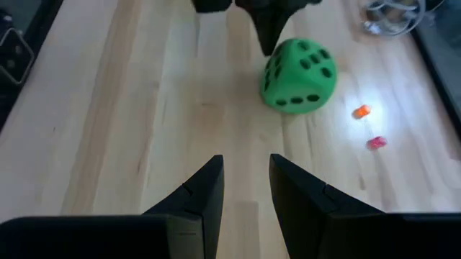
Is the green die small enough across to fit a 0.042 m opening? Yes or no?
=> No.
